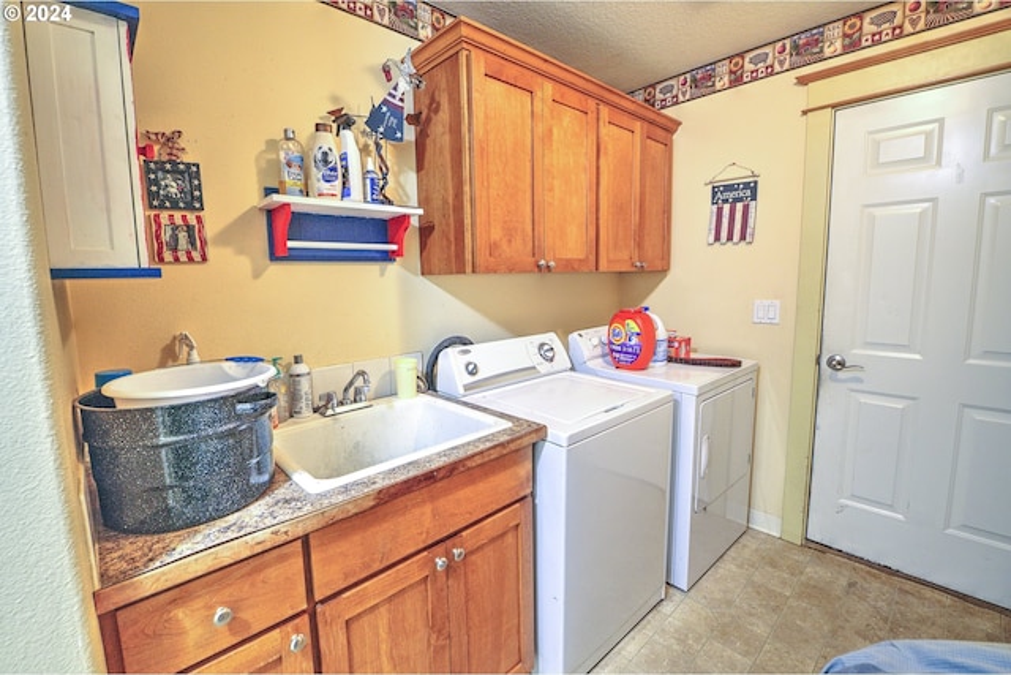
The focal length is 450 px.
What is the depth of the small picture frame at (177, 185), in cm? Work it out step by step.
Edges: (144, 184), (202, 184)
True span: about 16.5 cm
Span in the image = 202 - 144 = 58 px
Depth = focal length * true span / span in the image = 450 * 16.5 / 58 = 128.0 cm
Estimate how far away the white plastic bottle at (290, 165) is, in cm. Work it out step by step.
Edges: (291, 127), (293, 195)
True span: about 21.3 cm
Span in the image = sqrt((293 - 291)^2 + (195 - 127)^2) = 68 px
Depth = focal length * true span / span in the image = 450 * 21.3 / 68 = 141.0 cm
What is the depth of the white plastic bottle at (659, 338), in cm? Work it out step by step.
Edges: (649, 306), (657, 365)
True span: about 28.7 cm
Span in the image = sqrt((657 - 649)^2 + (365 - 306)^2) = 60 px
Depth = focal length * true span / span in the image = 450 * 28.7 / 60 = 215.2 cm
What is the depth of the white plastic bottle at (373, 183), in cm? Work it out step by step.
Edges: (371, 157), (373, 203)
True span: about 16.1 cm
Span in the image = sqrt((373 - 371)^2 + (203 - 157)^2) = 46 px
Depth = focal length * true span / span in the image = 450 * 16.1 / 46 = 157.5 cm
